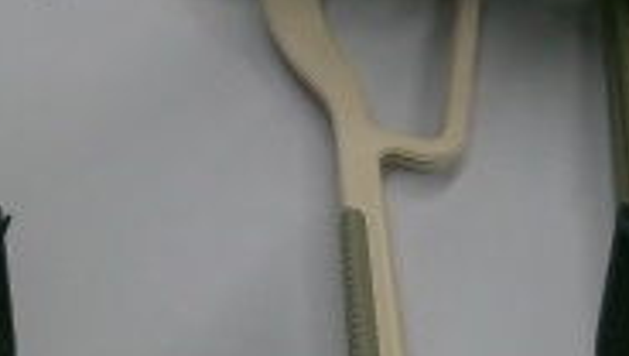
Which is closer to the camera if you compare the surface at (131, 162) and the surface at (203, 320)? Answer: the surface at (203, 320)
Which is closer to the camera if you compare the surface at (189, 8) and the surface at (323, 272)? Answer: the surface at (323, 272)
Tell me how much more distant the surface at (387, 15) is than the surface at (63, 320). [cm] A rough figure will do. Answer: 9 cm
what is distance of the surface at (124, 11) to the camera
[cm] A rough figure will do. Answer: 24 cm
